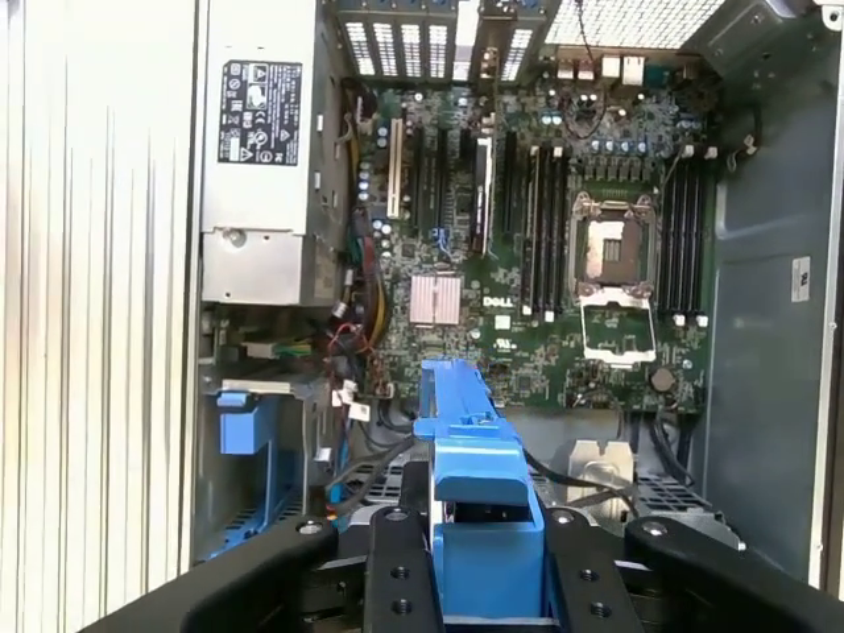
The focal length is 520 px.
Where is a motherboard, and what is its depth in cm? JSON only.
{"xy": [541, 216], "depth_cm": 45.9}
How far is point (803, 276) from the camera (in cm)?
35.0
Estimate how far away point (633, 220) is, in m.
0.461
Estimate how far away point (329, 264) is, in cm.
40.1
